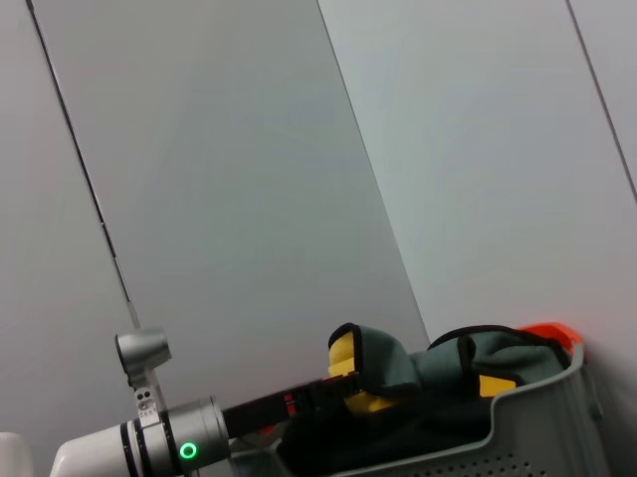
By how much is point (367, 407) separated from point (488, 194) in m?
0.306

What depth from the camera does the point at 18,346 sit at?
73.9 cm

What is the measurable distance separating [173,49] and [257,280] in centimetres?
34.2

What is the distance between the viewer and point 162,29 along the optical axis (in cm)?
84.2

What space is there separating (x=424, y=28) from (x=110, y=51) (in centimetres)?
41.6

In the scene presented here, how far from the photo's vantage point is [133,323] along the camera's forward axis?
2.561ft

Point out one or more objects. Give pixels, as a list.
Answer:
- towel (383, 373)

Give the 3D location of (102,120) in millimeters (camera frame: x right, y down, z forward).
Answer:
(-294, -158, 802)

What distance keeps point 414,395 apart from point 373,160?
425mm

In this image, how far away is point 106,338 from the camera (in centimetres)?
76.9

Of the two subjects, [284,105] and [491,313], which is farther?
[284,105]

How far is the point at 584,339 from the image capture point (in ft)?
2.168

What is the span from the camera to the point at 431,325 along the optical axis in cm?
89.2

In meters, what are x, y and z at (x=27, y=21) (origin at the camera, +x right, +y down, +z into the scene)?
(-0.388, -0.286, 0.793)

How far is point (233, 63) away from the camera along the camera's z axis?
2.842 feet

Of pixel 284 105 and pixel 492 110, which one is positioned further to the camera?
pixel 284 105

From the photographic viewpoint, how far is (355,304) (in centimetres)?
87.5
